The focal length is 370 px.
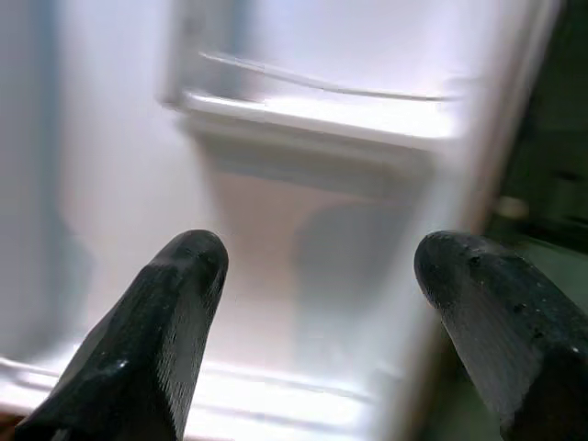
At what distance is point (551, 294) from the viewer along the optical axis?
0.219 feet

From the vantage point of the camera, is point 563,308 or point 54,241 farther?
point 54,241

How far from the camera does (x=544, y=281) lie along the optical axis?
0.070 metres

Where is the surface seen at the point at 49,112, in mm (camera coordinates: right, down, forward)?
(-190, -80, 288)

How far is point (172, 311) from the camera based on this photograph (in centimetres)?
6.5

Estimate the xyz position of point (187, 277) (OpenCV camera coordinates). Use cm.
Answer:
(-2.2, 1.3, 7.6)

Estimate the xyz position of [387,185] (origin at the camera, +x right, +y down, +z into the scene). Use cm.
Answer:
(6.9, -2.3, 27.9)

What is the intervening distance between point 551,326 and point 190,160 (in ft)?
0.916

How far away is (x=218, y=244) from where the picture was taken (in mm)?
103

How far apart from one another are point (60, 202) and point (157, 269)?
11.57 inches

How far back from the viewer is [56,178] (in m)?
0.306

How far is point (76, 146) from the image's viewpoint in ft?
1.014

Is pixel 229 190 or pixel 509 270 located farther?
pixel 229 190

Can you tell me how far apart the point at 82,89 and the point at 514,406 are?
1.113ft

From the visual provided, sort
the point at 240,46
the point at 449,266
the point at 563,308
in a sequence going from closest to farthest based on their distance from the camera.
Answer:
1. the point at 563,308
2. the point at 449,266
3. the point at 240,46

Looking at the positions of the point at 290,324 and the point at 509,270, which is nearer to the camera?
the point at 509,270

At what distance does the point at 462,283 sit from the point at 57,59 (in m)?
0.325

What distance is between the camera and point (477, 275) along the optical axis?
3.00 inches

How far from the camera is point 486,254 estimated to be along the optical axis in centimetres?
7.9

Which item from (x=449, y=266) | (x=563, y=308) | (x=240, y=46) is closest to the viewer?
(x=563, y=308)

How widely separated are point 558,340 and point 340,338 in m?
0.287

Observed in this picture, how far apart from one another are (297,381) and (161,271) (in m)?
0.306

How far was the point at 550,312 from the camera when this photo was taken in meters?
0.063
